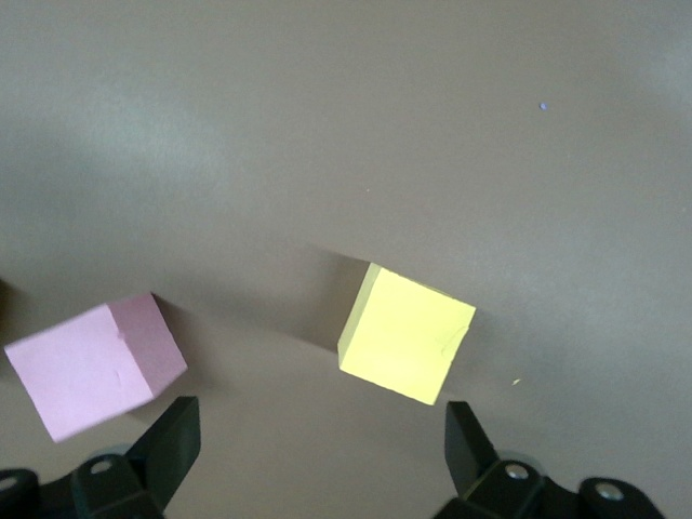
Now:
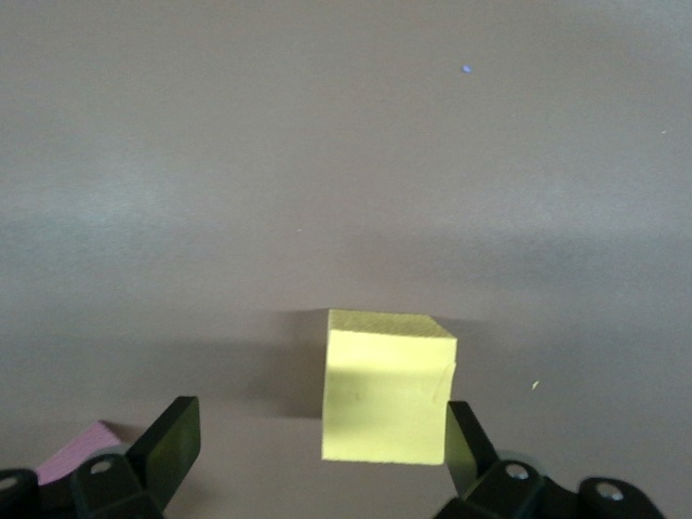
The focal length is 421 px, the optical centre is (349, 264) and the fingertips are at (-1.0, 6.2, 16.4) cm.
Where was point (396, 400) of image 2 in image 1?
[413, 341]
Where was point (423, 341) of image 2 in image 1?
[449, 300]
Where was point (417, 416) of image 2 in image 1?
[426, 360]
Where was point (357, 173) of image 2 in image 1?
[428, 161]
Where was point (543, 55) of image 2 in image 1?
[607, 115]
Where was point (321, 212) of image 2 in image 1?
[390, 182]
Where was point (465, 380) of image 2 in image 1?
[460, 358]
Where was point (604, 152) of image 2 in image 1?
[631, 210]
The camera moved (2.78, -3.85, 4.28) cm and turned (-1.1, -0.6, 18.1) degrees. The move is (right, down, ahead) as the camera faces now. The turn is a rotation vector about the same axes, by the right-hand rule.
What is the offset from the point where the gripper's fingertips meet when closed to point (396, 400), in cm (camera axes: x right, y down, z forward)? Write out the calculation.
Match in image 1: (413, 341)
Lens distortion: small
With the camera's turn undone = (413, 341) rotated by (1.1, 0.6, -18.1) degrees = (437, 309)
Shift in y = 309 − 400 = -91 px
Pixels from centre = 309 − 264 = 45 px
Depth = (focal length × move down − pixels from centre × move ahead) / shift = (421 × (-3.85) − 45 × 4.28) / (-91) = (-1620.85 − 192.6) / (-91) = -1813.45 / (-91) = 19.9 cm
Right of the camera = (x − centre x) × depth / focal length = (396 − 349) × 19.9 / 421 = 2.2 cm
Down from the camera = (y − centre y) × depth / focal length = (400 − 264) × 19.9 / 421 = 6.4 cm
Offset = (right, down, depth) − fingertips = (2.2, 6.4, 19.9) − (-1.0, 6.2, 16.4) = (3.2, 0.2, 3.5) cm
Is that point where the fingertips would close? no
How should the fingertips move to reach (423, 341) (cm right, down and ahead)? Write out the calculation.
Match in image 1: (449, 300)
Lens distortion: small
With the camera's turn undone = (449, 300) rotated by (1.1, 0.6, -18.1) degrees = (459, 259)
Shift in y = 259 − 341 = -82 px
Pixels from centre = 259 − 264 = -5 px
Depth = (focal length × move down − pixels from centre × move ahead) / shift = (421 × (-3.85) − (-5) × 4.28) / (-82) = (-1620.85 − (-21.4)) / (-82) = -1599.45 / (-82) = 19.5 cm
Right of the camera = (x − centre x) × depth / focal length = (423 − 349) × 19.5 / 421 = 3.4 cm
Down from the camera = (y − centre y) × depth / focal length = (341 − 264) × 19.5 / 421 = 3.6 cm
Offset = (right, down, depth) − fingertips = (3.4, 3.6, 19.5) − (-1.0, 6.2, 16.4) = (4.4, -2.6, 3.1) cm
Is that point where the fingertips would close? no
